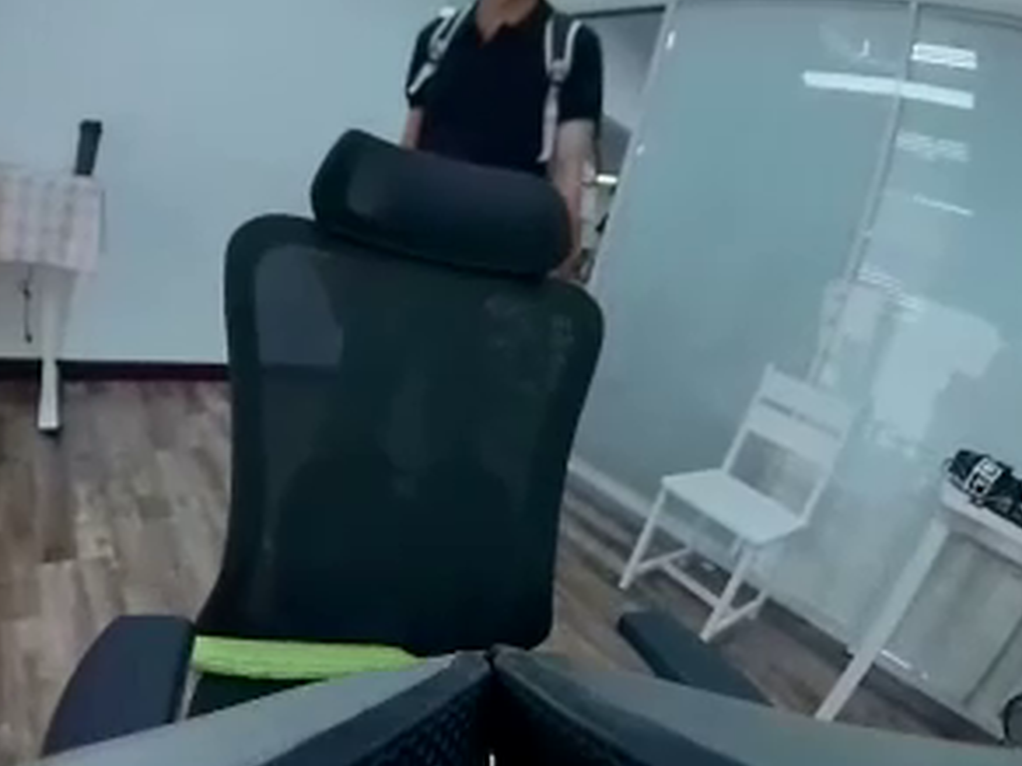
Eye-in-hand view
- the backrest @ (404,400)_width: 0.437 m.
